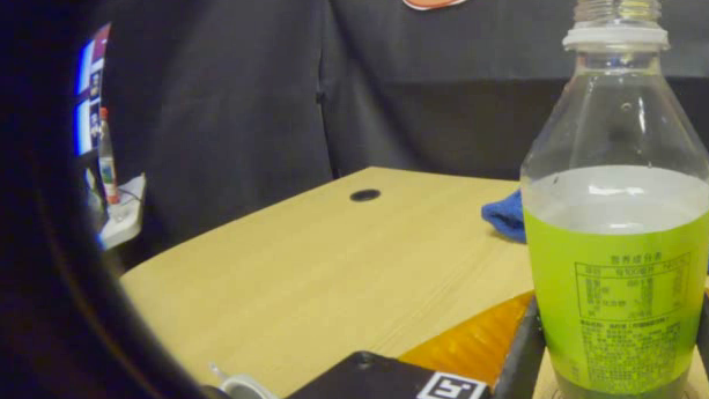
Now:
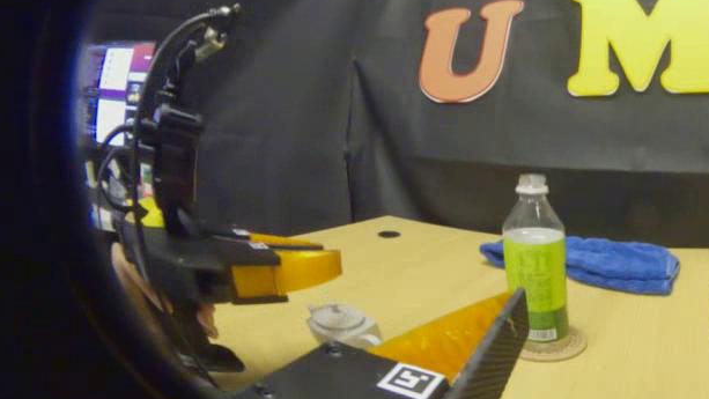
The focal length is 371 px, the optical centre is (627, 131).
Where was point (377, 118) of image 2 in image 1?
[352, 46]
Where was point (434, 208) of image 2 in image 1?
[426, 149]
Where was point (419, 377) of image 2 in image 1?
on the gripper
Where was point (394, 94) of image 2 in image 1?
[369, 11]
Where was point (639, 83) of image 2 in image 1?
out of view
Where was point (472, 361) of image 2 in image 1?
on the gripper
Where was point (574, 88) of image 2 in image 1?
out of view
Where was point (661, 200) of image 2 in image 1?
out of view
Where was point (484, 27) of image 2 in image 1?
out of view
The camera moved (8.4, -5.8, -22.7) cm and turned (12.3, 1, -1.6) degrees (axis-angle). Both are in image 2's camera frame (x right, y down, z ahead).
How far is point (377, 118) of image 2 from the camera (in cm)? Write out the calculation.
Match in image 1: (352, 46)
Lens distortion: too large to triangulate
Estimated depth ≈ 97.3 cm
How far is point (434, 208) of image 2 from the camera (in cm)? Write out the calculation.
Match in image 1: (426, 149)
Lens distortion: too large to triangulate
Estimated depth ≈ 88.7 cm
